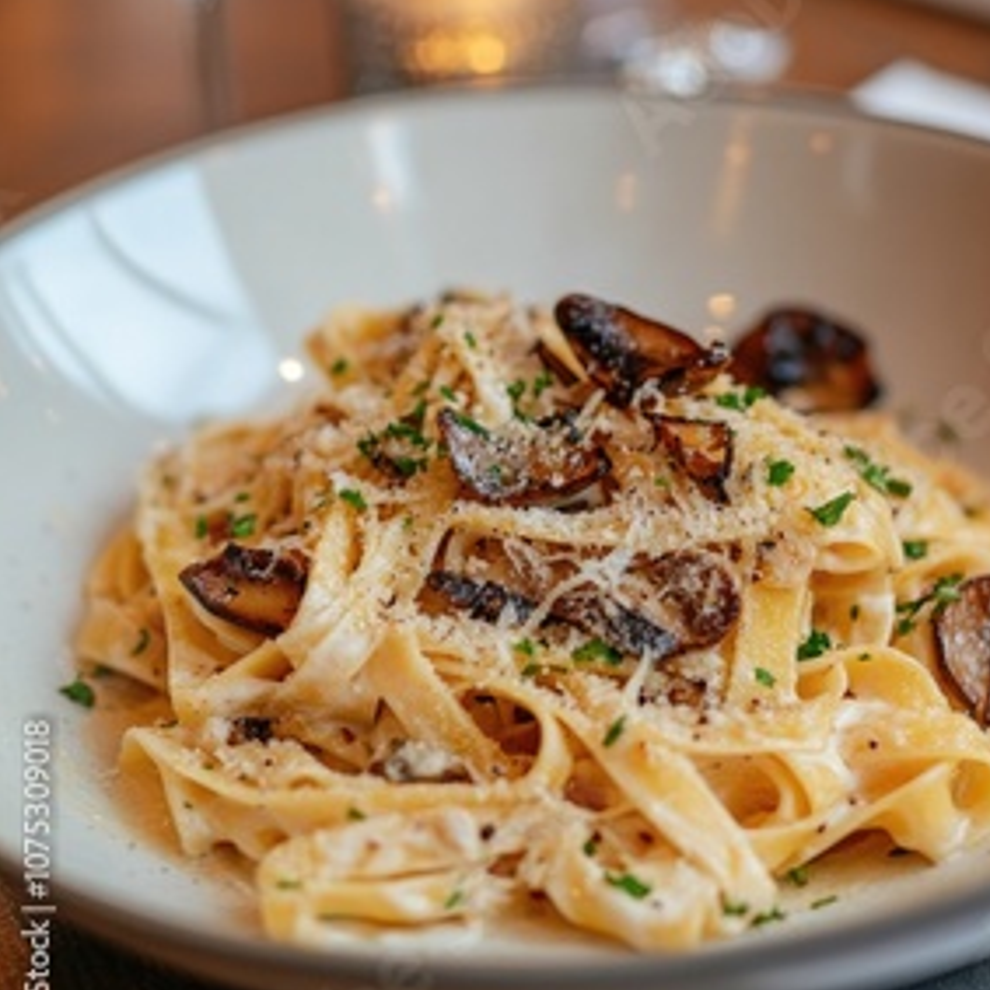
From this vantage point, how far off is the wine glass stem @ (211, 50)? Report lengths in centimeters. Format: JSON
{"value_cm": 91.4}

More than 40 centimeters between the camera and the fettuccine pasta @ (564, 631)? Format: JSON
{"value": true}

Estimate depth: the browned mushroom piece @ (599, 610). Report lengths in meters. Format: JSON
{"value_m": 0.659}

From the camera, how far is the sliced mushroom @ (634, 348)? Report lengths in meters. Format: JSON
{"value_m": 0.708}

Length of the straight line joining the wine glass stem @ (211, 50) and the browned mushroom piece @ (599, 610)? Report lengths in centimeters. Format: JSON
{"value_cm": 29.3}

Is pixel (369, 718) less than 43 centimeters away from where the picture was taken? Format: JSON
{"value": false}

